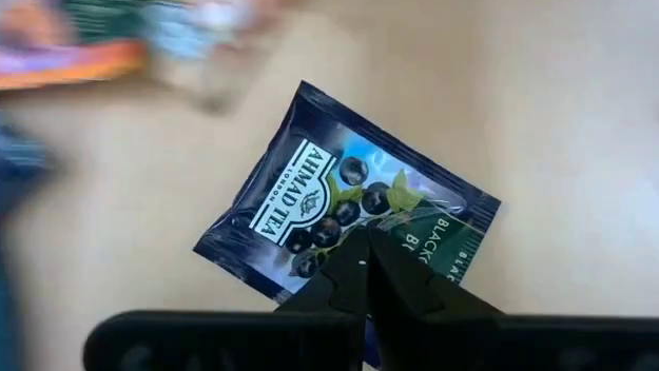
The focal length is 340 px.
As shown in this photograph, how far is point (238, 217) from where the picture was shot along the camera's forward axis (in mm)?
96

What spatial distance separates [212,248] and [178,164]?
0.026m

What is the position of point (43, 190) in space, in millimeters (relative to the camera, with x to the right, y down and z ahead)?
(-86, 1, 103)

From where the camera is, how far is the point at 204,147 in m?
0.100

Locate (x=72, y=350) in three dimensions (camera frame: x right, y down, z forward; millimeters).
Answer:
(-72, 46, 95)

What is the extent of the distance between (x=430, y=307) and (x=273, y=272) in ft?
0.155

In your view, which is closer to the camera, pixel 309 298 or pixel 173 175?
pixel 309 298

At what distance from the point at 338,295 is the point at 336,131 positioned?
2.04 inches

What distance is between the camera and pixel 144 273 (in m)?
0.095

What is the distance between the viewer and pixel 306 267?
9.3cm

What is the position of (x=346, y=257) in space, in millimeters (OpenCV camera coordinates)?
(4, 17, 82)

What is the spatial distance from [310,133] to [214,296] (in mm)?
53

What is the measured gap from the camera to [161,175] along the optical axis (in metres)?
0.098

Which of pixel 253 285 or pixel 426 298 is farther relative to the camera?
pixel 253 285

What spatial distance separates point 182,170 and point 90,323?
5.0 cm

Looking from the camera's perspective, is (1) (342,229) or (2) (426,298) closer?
(2) (426,298)

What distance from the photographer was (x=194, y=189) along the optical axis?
9.7 cm

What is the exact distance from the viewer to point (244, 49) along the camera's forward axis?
4.27 inches

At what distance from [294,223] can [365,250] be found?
21 mm

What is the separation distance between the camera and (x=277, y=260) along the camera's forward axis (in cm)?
9.4

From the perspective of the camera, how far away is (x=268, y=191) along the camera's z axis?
9.7 centimetres
